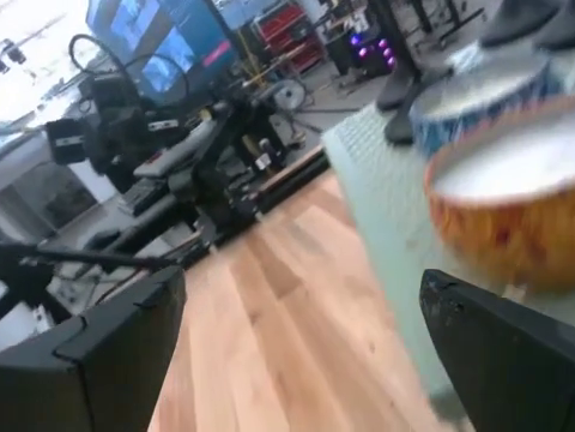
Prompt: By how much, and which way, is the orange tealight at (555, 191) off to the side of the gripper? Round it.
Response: right by 6 cm

